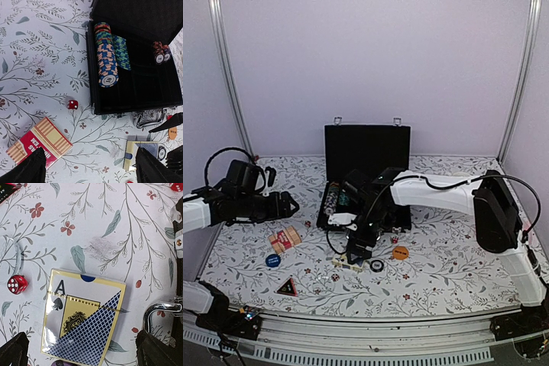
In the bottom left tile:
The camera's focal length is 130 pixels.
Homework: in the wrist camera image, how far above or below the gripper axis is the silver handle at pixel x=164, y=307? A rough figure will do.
0.02 metres up

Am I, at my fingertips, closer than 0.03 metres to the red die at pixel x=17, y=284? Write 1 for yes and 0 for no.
0

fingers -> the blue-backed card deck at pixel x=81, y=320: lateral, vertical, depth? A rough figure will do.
0.00 metres left, 0.01 metres up, 0.02 metres forward

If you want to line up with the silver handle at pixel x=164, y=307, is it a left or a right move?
right

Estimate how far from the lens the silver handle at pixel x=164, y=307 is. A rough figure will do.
0.10 metres

